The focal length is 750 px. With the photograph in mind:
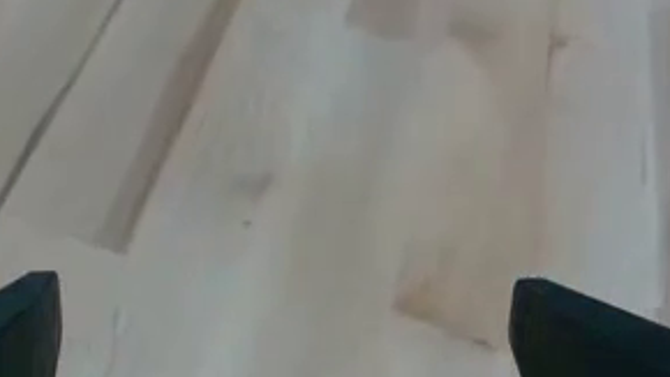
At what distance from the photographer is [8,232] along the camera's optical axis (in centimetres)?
22.5

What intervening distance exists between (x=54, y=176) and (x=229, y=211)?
0.060 m

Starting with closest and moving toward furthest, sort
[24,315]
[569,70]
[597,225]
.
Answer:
[24,315], [597,225], [569,70]

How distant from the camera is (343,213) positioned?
0.263 m

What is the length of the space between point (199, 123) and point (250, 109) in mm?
21

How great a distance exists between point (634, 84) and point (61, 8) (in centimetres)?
24.1

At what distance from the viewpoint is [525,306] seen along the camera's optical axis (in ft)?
0.363

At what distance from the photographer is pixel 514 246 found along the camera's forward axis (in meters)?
0.274

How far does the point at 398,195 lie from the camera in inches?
10.75

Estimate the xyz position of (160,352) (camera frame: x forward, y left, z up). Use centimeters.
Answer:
(21.9, 5.2, -4.9)

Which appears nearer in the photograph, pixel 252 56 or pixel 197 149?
pixel 197 149

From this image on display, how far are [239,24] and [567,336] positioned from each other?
0.229 m

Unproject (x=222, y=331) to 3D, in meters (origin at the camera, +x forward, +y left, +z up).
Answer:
(0.227, 0.035, -0.044)

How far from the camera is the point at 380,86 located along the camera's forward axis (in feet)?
0.986

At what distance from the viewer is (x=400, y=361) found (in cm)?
23.8

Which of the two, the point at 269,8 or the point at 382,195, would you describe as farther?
the point at 269,8

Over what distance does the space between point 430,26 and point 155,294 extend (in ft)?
0.561

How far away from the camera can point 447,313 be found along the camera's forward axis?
25.2cm

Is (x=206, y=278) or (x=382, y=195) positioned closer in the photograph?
(x=206, y=278)

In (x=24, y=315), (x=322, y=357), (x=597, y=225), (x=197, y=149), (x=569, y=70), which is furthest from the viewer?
(x=569, y=70)

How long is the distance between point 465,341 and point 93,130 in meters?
0.143

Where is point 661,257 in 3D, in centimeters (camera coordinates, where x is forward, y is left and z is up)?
(28.9, -11.6, -2.5)

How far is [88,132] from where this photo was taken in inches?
9.97
